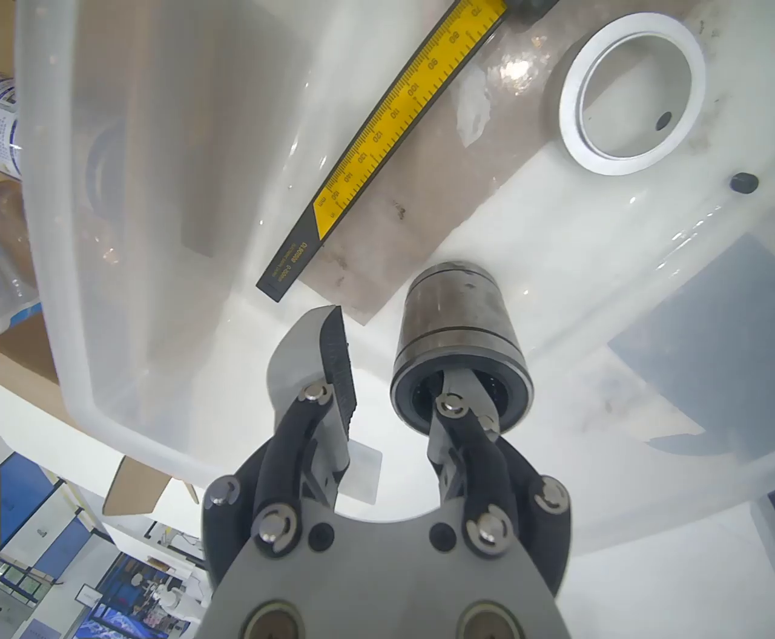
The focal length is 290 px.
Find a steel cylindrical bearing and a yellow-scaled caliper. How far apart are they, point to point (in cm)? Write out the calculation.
Steel cylindrical bearing: pixel (455, 316), depth ≈ 11.4 cm
Yellow-scaled caliper: pixel (387, 121), depth ≈ 11.0 cm
Difference in the image plane ≈ 8.0 cm
Depth difference = 11.4 - 11.0 = 0.4 cm
Total distance = sqrt(difference in the image plane^2 + depth difference^2) = sqrt(8.0^2 + 0.4^2) = 8.0 cm
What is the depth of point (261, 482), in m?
0.07
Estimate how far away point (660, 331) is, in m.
0.15
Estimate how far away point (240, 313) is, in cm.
18.8
